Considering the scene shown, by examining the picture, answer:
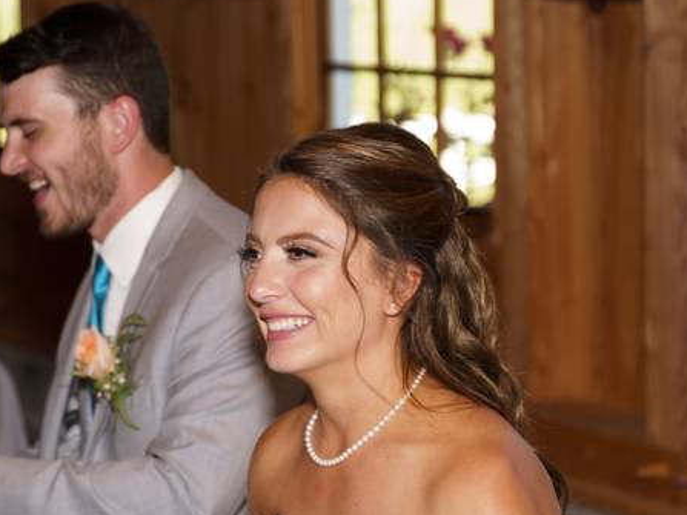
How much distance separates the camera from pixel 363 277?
8.24 feet

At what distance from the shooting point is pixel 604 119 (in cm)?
475

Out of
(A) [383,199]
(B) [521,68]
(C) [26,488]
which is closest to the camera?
(A) [383,199]

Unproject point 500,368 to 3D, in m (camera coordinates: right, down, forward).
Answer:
(0.21, 0.15, 2.59)

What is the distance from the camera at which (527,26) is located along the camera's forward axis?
471 centimetres

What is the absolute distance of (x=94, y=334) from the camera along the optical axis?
3.18 metres

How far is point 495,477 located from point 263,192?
0.50m

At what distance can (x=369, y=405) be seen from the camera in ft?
8.44

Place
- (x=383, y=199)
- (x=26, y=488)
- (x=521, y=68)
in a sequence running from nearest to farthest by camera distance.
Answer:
(x=383, y=199) < (x=26, y=488) < (x=521, y=68)

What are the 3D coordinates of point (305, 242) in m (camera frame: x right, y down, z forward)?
(-0.05, -0.02, 2.52)

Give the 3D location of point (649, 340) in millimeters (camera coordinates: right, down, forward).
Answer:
(675, 184, 4365)

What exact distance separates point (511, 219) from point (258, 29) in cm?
130

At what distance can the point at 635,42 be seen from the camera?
463 cm

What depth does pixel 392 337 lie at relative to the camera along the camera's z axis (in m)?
2.56

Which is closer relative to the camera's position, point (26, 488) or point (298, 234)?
point (298, 234)

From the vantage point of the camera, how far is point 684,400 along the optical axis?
4.30 m

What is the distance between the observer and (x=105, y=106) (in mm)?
3331

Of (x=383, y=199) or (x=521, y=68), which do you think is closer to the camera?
(x=383, y=199)

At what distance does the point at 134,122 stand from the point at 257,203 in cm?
81

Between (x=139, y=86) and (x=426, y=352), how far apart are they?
1.00 m

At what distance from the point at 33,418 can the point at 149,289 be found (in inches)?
124

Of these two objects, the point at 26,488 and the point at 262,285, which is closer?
the point at 262,285

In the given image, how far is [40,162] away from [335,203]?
985mm
